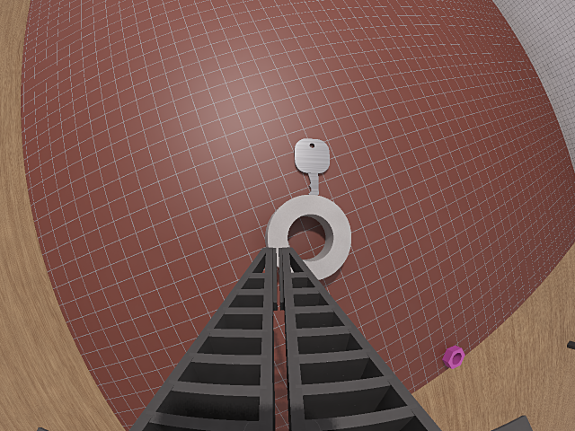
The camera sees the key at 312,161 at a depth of 8.3 in.
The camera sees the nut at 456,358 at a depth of 8.7 in.
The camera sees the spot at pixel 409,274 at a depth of 8.7 in.
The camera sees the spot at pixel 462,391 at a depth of 39.6 in.
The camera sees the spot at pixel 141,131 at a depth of 7.7 in.
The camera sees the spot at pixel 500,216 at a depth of 9.7 in.
